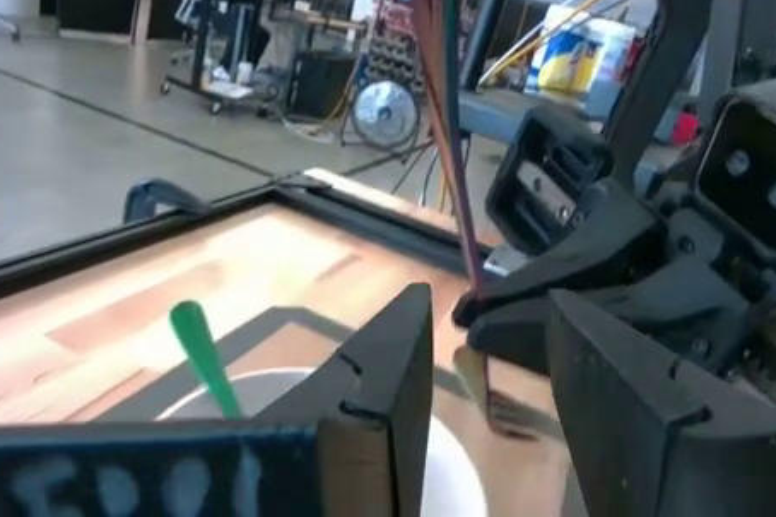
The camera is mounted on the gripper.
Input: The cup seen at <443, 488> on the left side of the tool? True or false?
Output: True.
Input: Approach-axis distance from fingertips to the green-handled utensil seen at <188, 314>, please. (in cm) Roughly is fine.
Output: ~14 cm.
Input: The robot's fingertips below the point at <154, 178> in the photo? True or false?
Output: True.
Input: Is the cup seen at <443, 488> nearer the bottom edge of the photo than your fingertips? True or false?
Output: True.
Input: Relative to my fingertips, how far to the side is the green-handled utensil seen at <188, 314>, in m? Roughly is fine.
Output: Left by 0.14 m.
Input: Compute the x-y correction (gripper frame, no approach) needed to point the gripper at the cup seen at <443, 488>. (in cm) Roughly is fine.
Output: Left by 1 cm, down by 16 cm.
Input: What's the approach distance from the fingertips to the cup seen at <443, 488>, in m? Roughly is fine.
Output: ~0.11 m.
